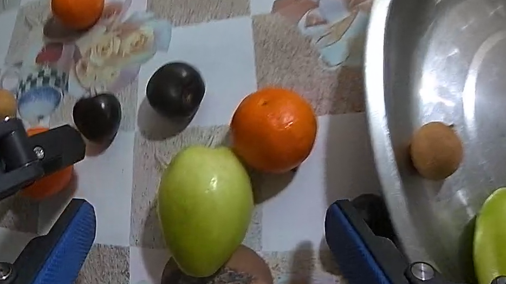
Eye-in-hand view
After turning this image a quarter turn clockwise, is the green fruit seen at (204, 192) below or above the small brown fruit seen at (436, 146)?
above
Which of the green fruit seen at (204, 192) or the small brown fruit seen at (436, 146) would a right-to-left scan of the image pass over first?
the small brown fruit
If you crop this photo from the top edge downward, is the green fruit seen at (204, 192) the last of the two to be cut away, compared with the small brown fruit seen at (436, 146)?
yes
